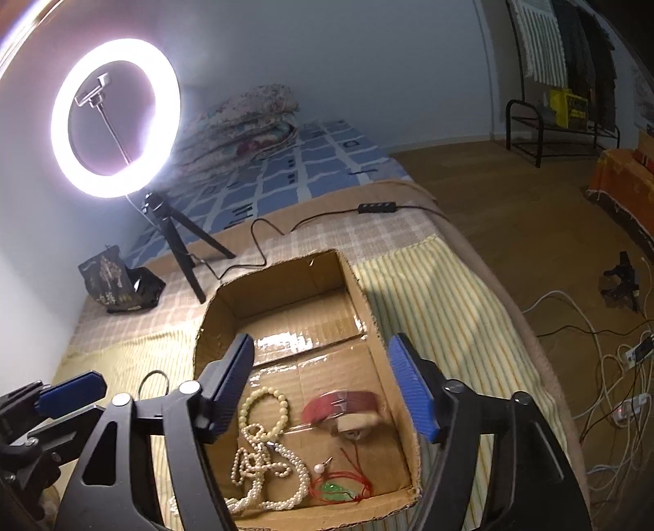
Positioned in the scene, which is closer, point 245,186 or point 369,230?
point 369,230

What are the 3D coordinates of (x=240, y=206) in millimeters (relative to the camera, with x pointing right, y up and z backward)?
(-230, 187, -675)

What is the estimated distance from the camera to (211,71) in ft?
3.300

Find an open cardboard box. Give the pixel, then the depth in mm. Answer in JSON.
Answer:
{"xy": [282, 286], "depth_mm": 304}

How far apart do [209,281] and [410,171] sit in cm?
121.2

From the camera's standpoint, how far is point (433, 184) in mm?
1100

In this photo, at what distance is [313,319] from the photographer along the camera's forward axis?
0.290 m

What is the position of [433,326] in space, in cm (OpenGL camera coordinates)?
(11.6, -5.7, -24.1)

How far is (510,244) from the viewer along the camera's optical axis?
708 millimetres

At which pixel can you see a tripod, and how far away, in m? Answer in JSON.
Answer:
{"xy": [187, 262], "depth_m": 0.381}

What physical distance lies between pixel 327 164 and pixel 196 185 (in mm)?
666

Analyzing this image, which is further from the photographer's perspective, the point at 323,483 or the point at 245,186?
the point at 245,186

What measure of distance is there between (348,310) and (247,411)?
160 mm

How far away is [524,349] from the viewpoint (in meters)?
0.189

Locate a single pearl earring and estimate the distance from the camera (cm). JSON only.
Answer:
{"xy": [320, 469], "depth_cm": 16.4}

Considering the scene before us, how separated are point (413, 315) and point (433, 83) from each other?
1.675m

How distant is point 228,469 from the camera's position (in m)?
0.169

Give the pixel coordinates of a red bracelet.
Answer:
(348, 404)

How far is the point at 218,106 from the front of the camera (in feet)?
2.734

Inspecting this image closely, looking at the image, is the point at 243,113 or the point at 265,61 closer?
the point at 243,113

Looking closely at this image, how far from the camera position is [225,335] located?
0.929 ft
